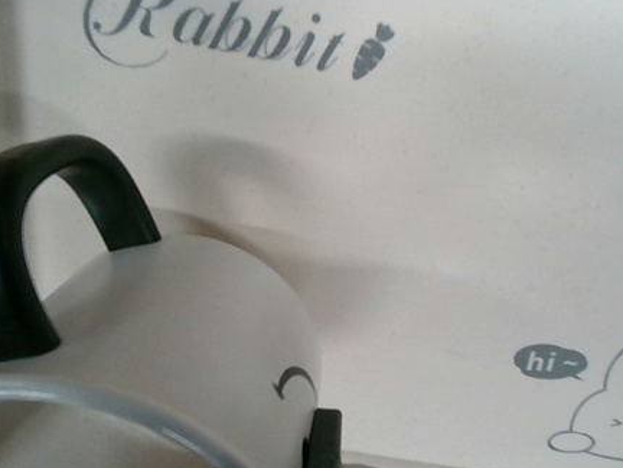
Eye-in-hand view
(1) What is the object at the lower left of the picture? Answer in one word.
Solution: Cup
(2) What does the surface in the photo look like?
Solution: Pale surface with printed grey designs
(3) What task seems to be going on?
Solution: The gripper seems to be handling or reaching for a white cup.
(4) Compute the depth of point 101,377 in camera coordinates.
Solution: Maybe 0.096 meters.
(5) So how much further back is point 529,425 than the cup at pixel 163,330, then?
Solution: Point 529,425 is 0.104 meters farther back.
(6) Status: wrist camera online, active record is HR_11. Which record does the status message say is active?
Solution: The active record is HR_11.
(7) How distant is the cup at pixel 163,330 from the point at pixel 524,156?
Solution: About 0.120 meters apart.
